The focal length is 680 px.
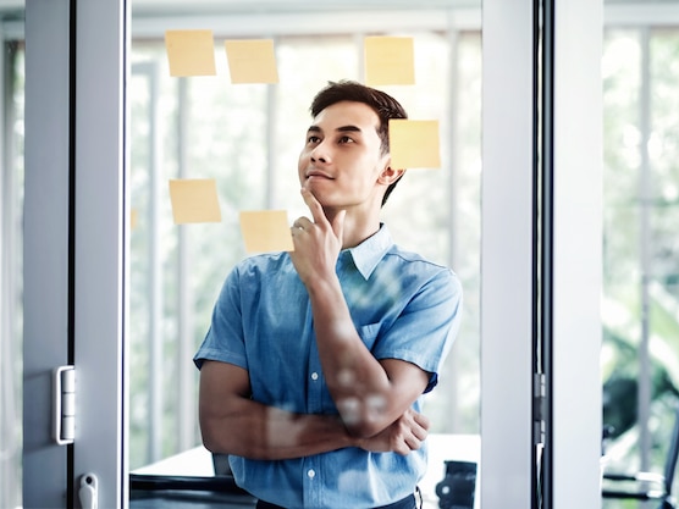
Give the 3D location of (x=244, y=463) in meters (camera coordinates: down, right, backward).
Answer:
(0.37, -0.17, -1.21)

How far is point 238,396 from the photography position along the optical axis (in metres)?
1.22

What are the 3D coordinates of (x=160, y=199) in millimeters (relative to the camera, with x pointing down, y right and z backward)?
(-102, -331, -1268)

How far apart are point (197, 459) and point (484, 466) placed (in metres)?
0.52

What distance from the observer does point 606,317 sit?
9.58 feet

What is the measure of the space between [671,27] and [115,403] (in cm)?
266

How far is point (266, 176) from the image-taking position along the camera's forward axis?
124cm

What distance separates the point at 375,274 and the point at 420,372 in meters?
0.19

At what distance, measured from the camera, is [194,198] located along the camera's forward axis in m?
1.26

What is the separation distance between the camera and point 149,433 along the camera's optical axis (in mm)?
1324

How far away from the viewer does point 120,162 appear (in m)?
1.28

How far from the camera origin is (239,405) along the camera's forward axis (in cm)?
122

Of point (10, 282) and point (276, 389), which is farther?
point (10, 282)

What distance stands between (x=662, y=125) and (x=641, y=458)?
1403 millimetres

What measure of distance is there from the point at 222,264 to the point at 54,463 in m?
0.49

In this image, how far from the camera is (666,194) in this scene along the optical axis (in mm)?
2854

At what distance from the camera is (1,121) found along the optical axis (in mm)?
2803

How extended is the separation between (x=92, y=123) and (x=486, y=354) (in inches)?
32.9

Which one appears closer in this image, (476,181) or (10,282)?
(476,181)

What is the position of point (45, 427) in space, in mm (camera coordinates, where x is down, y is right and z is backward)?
(323, -547, -1279)

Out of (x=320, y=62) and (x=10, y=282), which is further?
(x=10, y=282)
